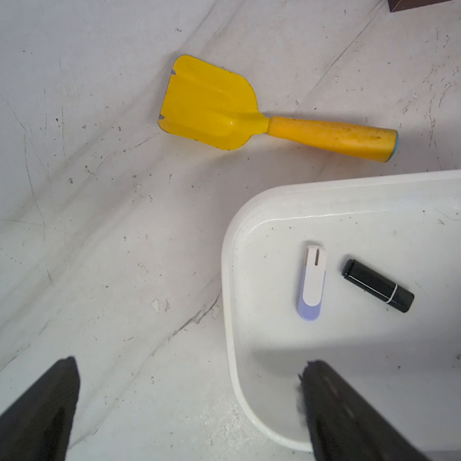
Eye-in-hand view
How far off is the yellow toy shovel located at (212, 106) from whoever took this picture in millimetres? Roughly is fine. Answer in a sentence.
It's about 259 millimeters away.
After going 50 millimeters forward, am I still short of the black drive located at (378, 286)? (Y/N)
Y
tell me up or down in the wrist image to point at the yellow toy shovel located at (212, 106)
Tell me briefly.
Up in the wrist-cam view.
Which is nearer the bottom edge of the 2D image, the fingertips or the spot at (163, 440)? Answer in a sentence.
The spot at (163, 440) is closer to the bottom edge than the fingertips.
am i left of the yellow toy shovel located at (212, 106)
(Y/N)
Y
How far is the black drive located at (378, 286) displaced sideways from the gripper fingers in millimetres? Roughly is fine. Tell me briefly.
155 millimeters to the right.
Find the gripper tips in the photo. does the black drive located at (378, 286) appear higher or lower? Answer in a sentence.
In the photo, the black drive located at (378, 286) appears higher than the gripper tips.
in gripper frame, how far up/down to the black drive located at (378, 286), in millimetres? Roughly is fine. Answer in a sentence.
Shift 70 millimeters down.
